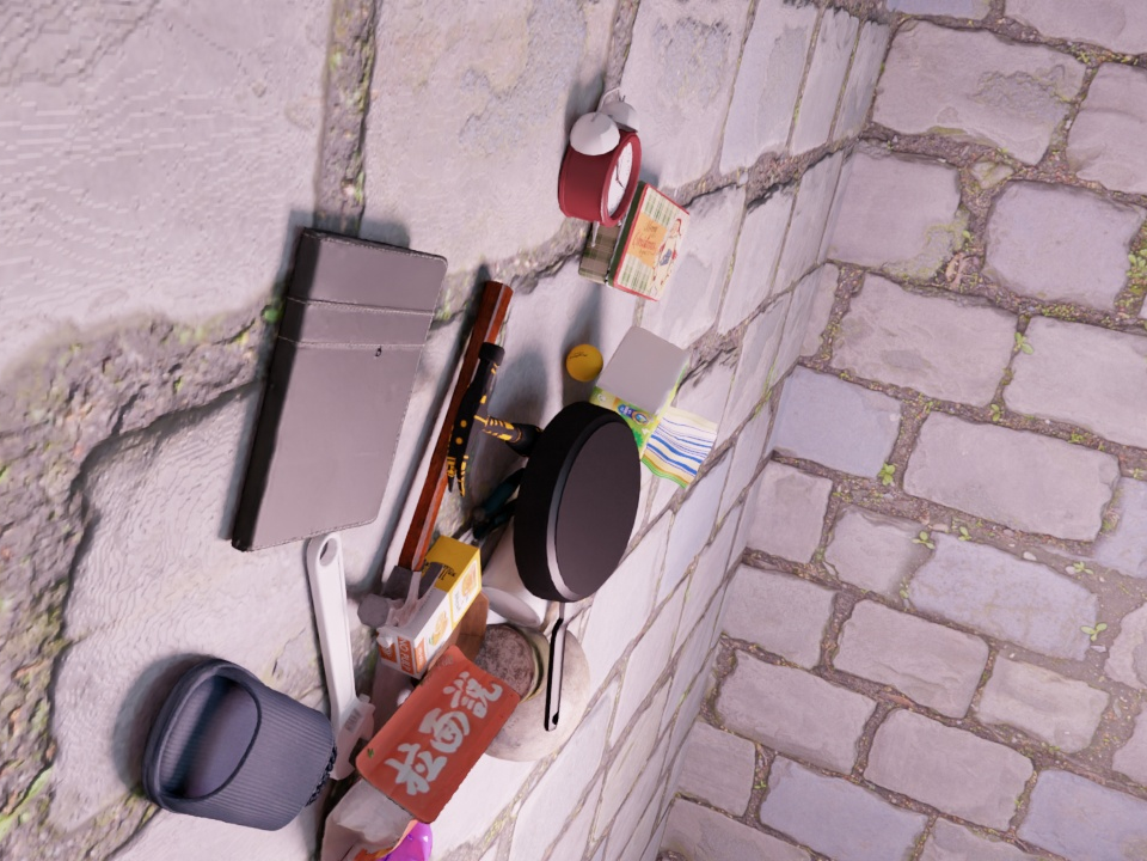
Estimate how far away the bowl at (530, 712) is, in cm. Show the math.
Edge pixels: (525, 629), (525, 762)
Real size across the line of sight ≈ 15.8 cm
Size in pixels = 762 − 629 = 133 px
Focal length ≈ 1100 px
Distance = focal length × real size / size in pixels = 1100 × 15.8 / 133 = 130.7 cm
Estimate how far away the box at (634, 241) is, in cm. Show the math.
Edge pixels: (654, 186), (616, 289)
Real size across the line of sight ≈ 12.1 cm
Size in pixels = √((654 − 616)² + (289 − 186)²) = 110 px
Distance = focal length × real size / size in pixels = 1100 × 12.1 / 110 = 121.0 cm
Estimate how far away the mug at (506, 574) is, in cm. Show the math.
Edge pixels: (489, 536), (543, 630)
Real size across the line of sight ≈ 11.5 cm
Size in pixels = √((543 − 489)² + (630 − 536)²) = 108 px
Distance = focal length × real size / size in pixels = 1100 × 11.5 / 108 = 117.1 cm
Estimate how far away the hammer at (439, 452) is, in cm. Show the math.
Edge pixels: (503, 283), (397, 578)
Real size across the line of sight ≈ 26.4 cm
Size in pixels = √((503 − 397)² + (578 − 283)²) = 313 px
Distance = focal length × real size / size in pixels = 1100 × 26.4 / 313 = 92.8 cm
